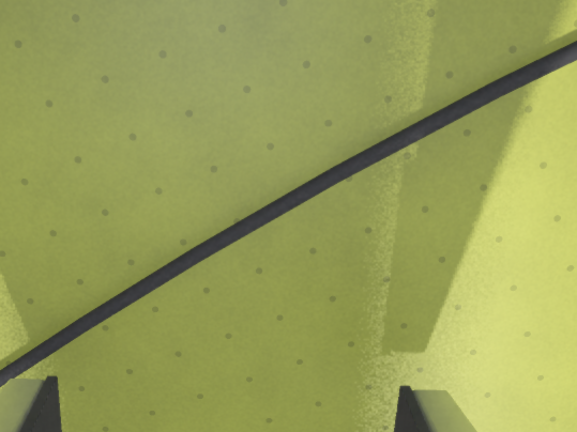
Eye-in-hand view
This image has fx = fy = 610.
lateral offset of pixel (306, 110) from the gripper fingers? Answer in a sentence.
The TCP must translate sideways to align with pixel (306, 110), by 1.4 centimeters right.

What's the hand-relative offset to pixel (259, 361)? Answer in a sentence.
Getting the fingertips onto pixel (259, 361) requires moving 0.6 centimeters right, 0.1 centimeters up and 1.3 centimeters forward.

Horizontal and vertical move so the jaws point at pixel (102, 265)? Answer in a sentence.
To face pixel (102, 265) head-on, the hand should translate 2.4 centimeters left and 2.2 centimeters up.

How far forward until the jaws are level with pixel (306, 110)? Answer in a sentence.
The forward offset of pixel (306, 110) from the gripper's fingertips along the tool axis is 1.3 centimeters.

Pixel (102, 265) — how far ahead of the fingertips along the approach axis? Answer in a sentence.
The gripper's remaining advance to be level with pixel (102, 265) is 1.3 centimeters.

